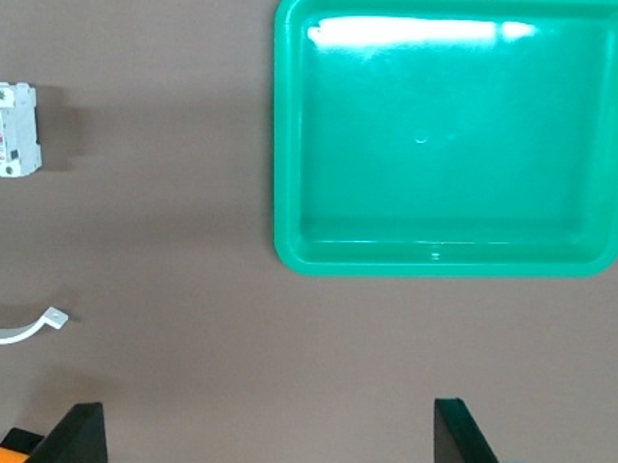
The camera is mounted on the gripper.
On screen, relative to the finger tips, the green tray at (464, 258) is higher.
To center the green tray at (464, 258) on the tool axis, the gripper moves 17 cm to the right and 3 cm down.
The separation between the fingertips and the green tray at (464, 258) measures 41 cm.
